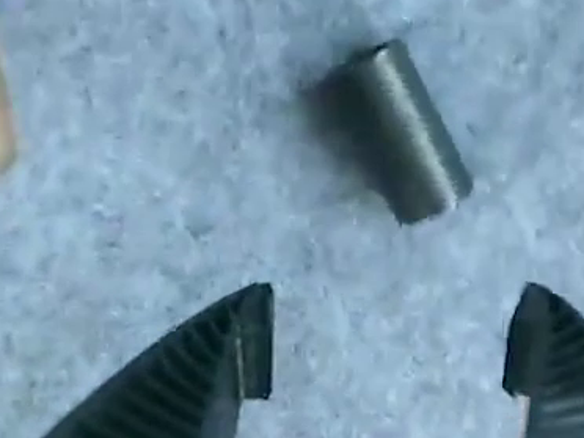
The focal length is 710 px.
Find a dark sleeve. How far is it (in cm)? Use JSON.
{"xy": [402, 132], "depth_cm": 14.6}
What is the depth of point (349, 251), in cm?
16.3
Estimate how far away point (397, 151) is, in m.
0.147
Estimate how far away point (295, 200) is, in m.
0.159
